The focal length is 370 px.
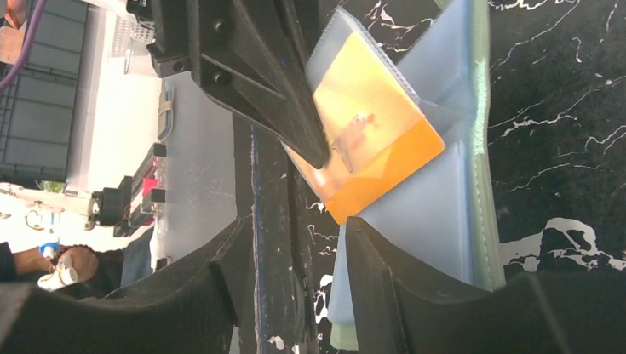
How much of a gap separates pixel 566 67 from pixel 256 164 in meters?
0.327

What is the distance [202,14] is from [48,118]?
237.2 cm

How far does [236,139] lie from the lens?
50.1cm

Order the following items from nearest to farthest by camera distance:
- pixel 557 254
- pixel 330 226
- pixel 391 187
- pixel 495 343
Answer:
1. pixel 495 343
2. pixel 391 187
3. pixel 557 254
4. pixel 330 226

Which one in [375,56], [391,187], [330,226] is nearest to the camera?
[375,56]

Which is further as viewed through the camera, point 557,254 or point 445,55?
point 557,254

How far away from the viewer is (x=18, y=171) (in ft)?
6.133

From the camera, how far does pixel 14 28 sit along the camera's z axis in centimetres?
217.3

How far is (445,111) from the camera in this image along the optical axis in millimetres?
130

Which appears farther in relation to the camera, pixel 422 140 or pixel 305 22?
pixel 305 22

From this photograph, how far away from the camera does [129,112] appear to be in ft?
3.709

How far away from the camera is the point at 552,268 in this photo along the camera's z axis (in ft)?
0.567

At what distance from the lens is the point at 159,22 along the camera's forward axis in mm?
175

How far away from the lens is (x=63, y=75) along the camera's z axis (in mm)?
2139

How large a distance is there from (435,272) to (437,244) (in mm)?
54

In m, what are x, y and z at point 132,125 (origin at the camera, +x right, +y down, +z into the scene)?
(-0.554, -0.158, 1.112)

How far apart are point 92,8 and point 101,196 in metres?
1.966

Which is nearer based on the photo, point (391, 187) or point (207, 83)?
point (391, 187)

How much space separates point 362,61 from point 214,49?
0.260 feet

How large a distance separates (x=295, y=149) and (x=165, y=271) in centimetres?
10.3

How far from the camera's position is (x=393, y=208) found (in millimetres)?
157

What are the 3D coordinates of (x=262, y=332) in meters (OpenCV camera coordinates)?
(-0.053, 0.163, 0.385)

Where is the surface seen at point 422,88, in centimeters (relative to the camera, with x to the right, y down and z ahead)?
(4.4, -3.5, 14.9)
